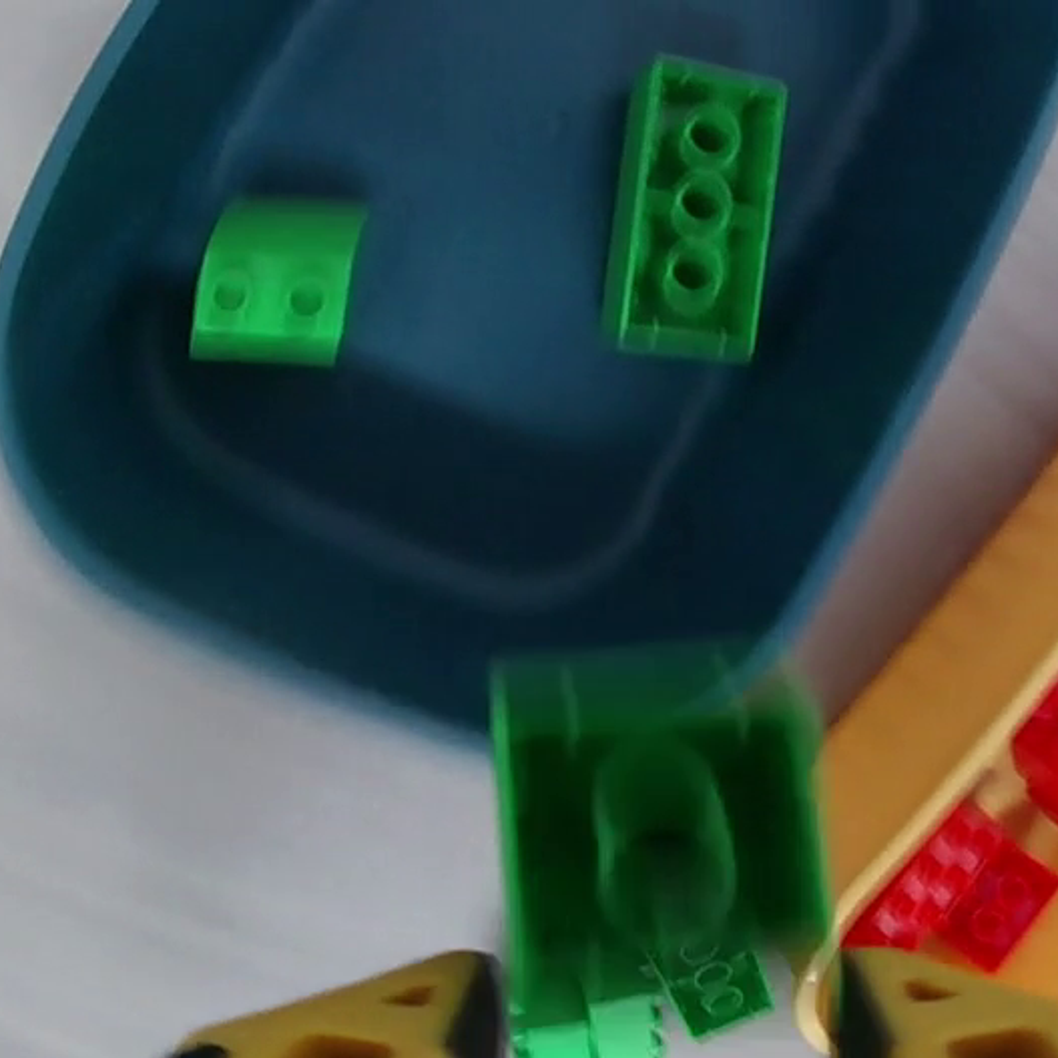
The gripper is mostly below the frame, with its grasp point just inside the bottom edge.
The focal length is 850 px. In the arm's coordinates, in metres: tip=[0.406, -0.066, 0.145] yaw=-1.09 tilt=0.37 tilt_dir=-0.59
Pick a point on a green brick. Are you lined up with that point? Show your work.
Green brick: at (657, 806)
Where the gripper would land: (474, 631)
Error right in the image ≈ 0.001 m
Error up in the image ≈ 0.025 m (as if seen from straight overhead; perspective puts the point's pixel below the landing spot)
Image right, in the arm's axes = (cos(yaw), sin(yaw)) = (cos(-1.09), sin(-1.09)) = (0.462, -0.887)
Image up, in the arm's axes = (-sin(yaw), cos(yaw)) = (0.887, 0.462)
Move = error right * image right + error up * image up = 0.001 * (0.462, -0.887) + 0.025 * (0.887, 0.462) = (0.023, 0.011) m
New position = tip + move = (0.406, -0.066) + (0.023, 0.011) = (0.429, -0.055) m
Length of the move = sqrt(0.023^2 + 0.011^2) = 0.025 m
Lined up (within 0.02 m)? 0.025 >= 0.02, so no
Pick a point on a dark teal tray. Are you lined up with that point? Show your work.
Dark teal tray: at (53, 460)
Where the gripper would land: (474, 631)
Error right in the image ≈ -0.084 m
Error up in the image ≈ 0.058 m
Image right, in the arm's axes = (cos(yaw), sin(yaw)) = (cos(-1.09), sin(-1.09)) = (0.462, -0.887)
Image up, in the arm's axes = (-sin(yaw), cos(yaw)) = (0.887, 0.462)
Move = error right * image right + error up * image up = -0.084 * (0.462, -0.887) + 0.058 * (0.887, 0.462) = (0.013, 0.101) m
New position = tip + move = (0.406, -0.066) + (0.013, 0.101) = (0.419, 0.035) m
Length of the move = sqrt(0.013^2 + 0.101^2) = 0.102 m
Lined up (within 0.02 m)? 0.102 >= 0.02, so no
